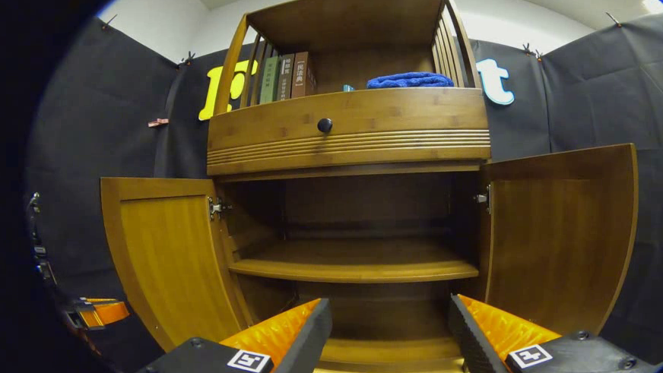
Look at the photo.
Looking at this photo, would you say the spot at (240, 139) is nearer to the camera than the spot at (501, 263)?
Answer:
no
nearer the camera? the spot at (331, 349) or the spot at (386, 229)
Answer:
spot at (331, 349)
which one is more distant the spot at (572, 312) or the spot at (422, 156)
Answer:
spot at (422, 156)
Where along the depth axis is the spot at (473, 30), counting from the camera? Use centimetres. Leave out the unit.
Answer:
84.5
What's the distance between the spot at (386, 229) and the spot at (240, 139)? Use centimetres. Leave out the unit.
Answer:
57.7
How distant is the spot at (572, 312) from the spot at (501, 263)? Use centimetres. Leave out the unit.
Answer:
17.8
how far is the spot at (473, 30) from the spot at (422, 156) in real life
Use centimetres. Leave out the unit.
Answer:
112.9
